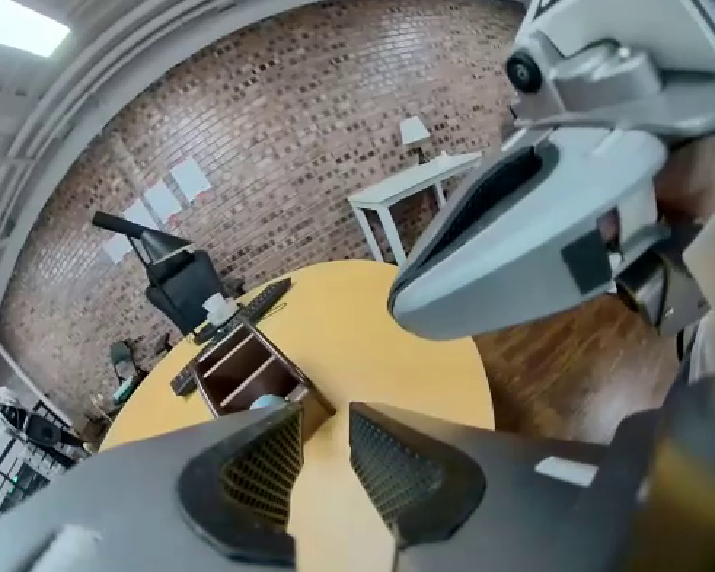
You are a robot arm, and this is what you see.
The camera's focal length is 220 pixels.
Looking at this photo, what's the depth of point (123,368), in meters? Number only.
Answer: 1.463
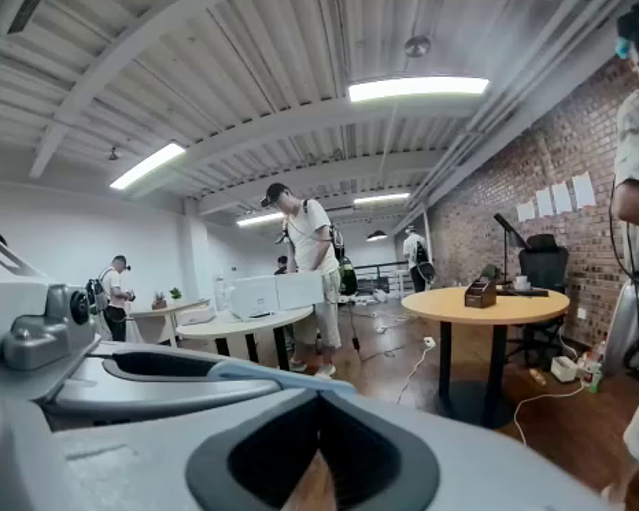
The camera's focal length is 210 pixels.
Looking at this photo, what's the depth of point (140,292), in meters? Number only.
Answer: 2.937
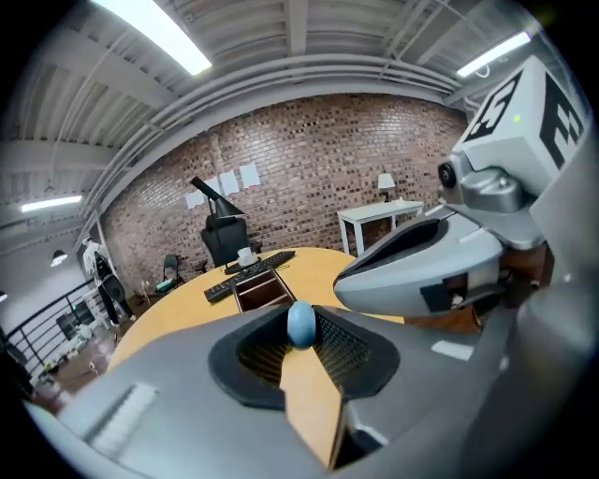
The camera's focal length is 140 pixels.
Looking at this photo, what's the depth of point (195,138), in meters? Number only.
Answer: 1.512
